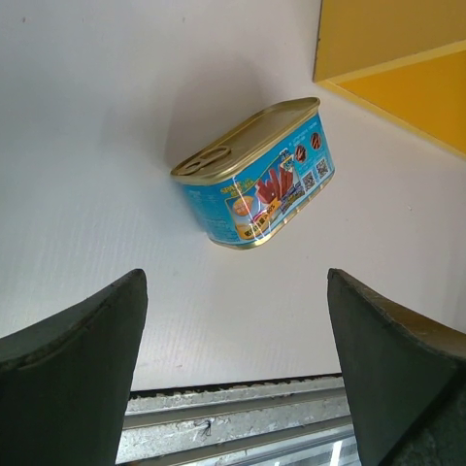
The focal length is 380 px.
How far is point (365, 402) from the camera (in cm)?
10.6
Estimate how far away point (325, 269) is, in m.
0.331
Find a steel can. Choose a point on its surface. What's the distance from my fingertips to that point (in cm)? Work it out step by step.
Where the fingertips would meet: pixel (236, 280), depth ~ 14.9 cm
Steel can: pixel (252, 179), depth ~ 20.1 cm
Ahead = object depth - fingertip depth = 20.1 - 14.9 = 5.2 cm
Right of the fingertips ~ 0.8 cm
Down from the fingertips ~ -4.8 cm
Total distance = sqrt(ahead**2 + right**2 + down**2) = sqrt(5.2**2 + 0.8**2 + (-4.8)**2) = 7.1 cm
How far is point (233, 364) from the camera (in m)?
0.273
